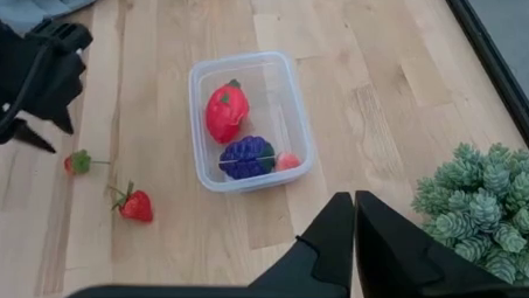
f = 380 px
- How distant is the tupperware seen at x=250, y=122 from the gripper fingertips? Tell me briefly.
- Approximately 37.5 centimeters.
- Would you say the green spiky ball seen at x=513, y=216 is left or right of the gripper? Tell me briefly.
- Right, I think.
- What's the approach distance from the fingertips to the green spiky ball seen at x=513, y=216? Tell me briefly.
- 15.8 centimeters more.
